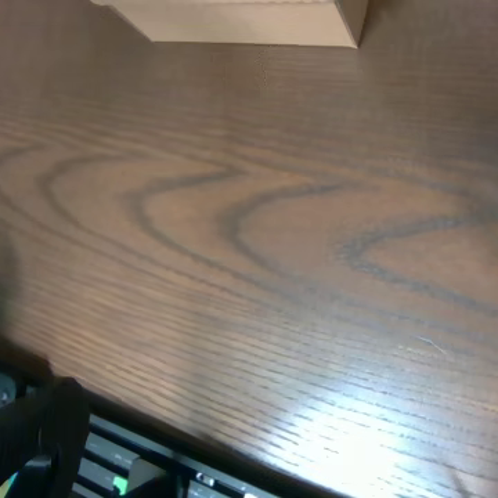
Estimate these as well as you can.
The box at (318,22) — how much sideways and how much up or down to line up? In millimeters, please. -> right by 14 / up by 84
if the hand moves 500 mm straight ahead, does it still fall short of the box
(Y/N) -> N
